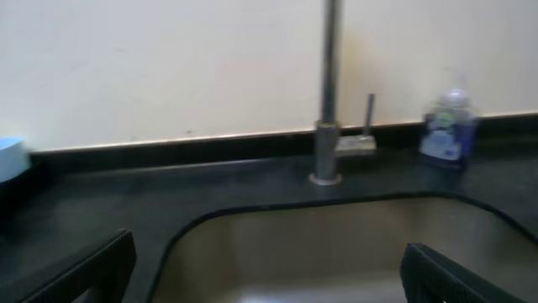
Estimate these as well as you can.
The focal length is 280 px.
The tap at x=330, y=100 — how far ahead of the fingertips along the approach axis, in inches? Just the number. 13.0
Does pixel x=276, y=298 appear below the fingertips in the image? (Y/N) Y.
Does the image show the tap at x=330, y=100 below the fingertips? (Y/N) N.
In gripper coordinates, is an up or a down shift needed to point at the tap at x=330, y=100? down
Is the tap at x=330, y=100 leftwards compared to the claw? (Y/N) N.
